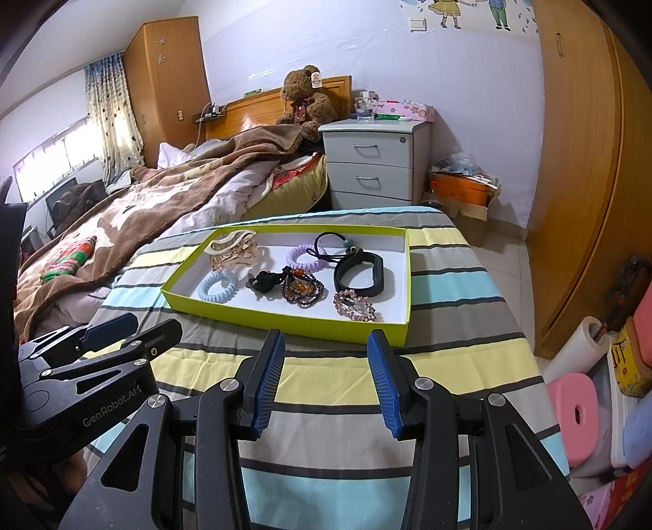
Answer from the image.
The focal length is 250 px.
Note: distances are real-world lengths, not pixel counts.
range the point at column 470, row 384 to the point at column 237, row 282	27 centimeters
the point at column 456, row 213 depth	103 centimeters
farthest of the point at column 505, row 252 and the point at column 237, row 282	The point at column 505, row 252
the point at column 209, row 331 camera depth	24 centimeters
